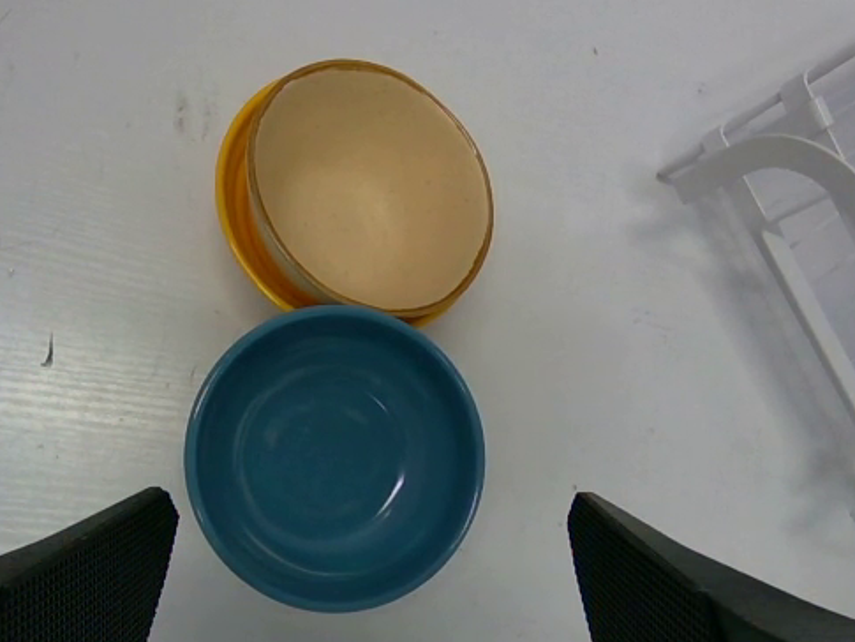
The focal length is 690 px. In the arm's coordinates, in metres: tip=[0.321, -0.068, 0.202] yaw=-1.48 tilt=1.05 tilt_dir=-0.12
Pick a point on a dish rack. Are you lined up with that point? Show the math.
Dish rack: at (840, 171)
Going straight down, the gripper lands at: (262, 506)
Error right in the picture ≈ 0.214 m
Error up in the picture ≈ 0.139 m
Picture right, in the arm's axes = (cos(yaw), sin(yaw)) = (cos(-1.48), sin(-1.48)) = (0.091, -0.996)
Picture up, in the arm's axes = (-sin(yaw), cos(yaw)) = (0.996, 0.091)
Move = error right · picture right + error up · picture up = 0.214 · (0.091, -0.996) + 0.139 · (0.996, 0.091) = (0.158, -0.200) m
Target = tip + move = (0.321, -0.068) + (0.158, -0.200) = (0.479, -0.268) m
Length of the move = √(0.158² + (-0.200)²) = 0.255 m
Lined up (within 0.02 m)? 0.255 ≥ 0.02, so no
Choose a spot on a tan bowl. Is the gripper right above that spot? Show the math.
Tan bowl: at (369, 187)
Going straight down, the gripper lands at: (262, 506)
Error right in the picture ≈ 0.050 m
Error up in the picture ≈ 0.158 m
Picture right, in the arm's axes = (cos(yaw), sin(yaw)) = (cos(-1.48), sin(-1.48)) = (0.091, -0.996)
Picture up, in the arm's axes = (-sin(yaw), cos(yaw)) = (0.996, 0.091)
Move = error right · picture right + error up · picture up = 0.050 · (0.091, -0.996) + 0.158 · (0.996, 0.091) = (0.162, -0.035) m
Target = tip + move = (0.321, -0.068) + (0.162, -0.035) = (0.483, -0.103) m
Length of the move = √(0.162² + (-0.035)²) = 0.166 m
Lined up (within 0.02 m)? 0.166 ≥ 0.02, so no
